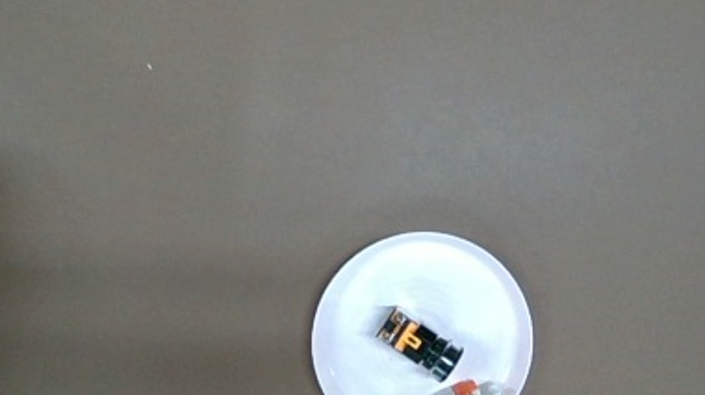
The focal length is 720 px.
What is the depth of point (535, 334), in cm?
61.8
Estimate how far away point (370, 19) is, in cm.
60.2
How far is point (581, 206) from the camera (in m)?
0.616
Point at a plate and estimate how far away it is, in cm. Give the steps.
Position in the image: (444, 279)
Endpoints: (312, 342), (531, 342)
Size in the image = 531 - 312 = 219 px
True size ≈ 18.4 cm
Distance from the camera = focal length × true size / size in the image = 720 × 18.4 / 219 = 60.5 cm
